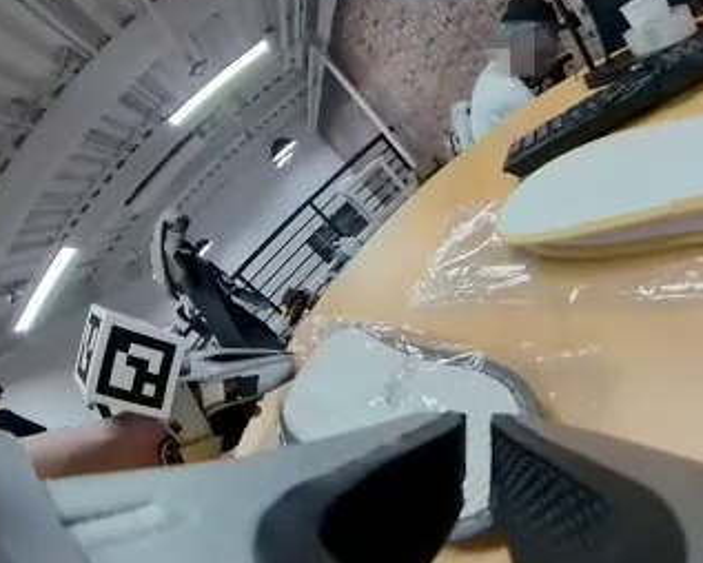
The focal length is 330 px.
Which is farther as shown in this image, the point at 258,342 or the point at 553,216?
the point at 258,342

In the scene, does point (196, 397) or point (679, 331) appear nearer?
point (679, 331)

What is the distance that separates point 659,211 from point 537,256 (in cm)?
10.5

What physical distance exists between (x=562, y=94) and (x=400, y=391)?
2.000 feet

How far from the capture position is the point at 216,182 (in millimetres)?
5214

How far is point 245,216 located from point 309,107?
1961 millimetres

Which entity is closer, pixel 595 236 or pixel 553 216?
pixel 595 236

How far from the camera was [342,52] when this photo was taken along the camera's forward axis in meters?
3.945

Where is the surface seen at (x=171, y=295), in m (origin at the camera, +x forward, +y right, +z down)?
(1.670, -0.875, 0.077)

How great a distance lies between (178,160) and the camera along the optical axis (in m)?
4.667

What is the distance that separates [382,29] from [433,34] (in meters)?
0.810

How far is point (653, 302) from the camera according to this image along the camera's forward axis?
0.382 ft

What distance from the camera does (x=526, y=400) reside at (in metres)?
0.130

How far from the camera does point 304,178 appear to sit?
5254 millimetres

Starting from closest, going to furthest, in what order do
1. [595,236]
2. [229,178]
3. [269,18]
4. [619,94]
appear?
[595,236] < [619,94] < [269,18] < [229,178]

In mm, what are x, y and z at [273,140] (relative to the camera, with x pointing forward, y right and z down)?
(5177, -1293, -2134)

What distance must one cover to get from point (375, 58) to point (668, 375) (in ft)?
13.696

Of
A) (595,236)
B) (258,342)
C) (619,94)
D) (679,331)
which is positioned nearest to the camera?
(679,331)

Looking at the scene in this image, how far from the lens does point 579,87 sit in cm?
42.8

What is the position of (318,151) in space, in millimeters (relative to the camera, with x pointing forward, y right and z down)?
(5287, -602, -2030)

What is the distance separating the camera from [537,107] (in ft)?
1.726

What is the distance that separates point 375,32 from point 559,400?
3.810 m

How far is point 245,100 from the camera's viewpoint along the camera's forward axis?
16.216 feet
